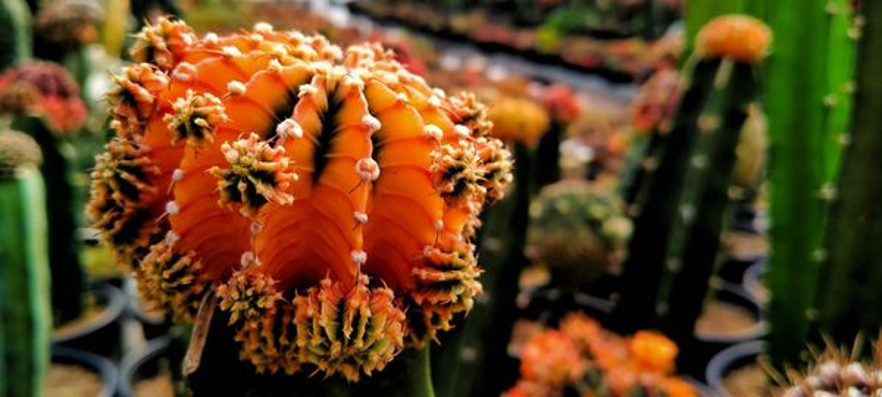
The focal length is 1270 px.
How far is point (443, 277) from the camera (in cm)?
15.8
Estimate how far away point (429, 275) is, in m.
0.16
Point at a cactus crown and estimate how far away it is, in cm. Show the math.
Pixel: (297, 193)
Edges: (112, 116), (479, 269)
Apparent size = √((479 - 112)² + (269 - 116)²) = 398 px
Real size ≈ 5.0 cm
Depth = focal length · real size / apparent size = 1270 · 5.0 / 398 = 16.0 cm
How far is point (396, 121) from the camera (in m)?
0.16
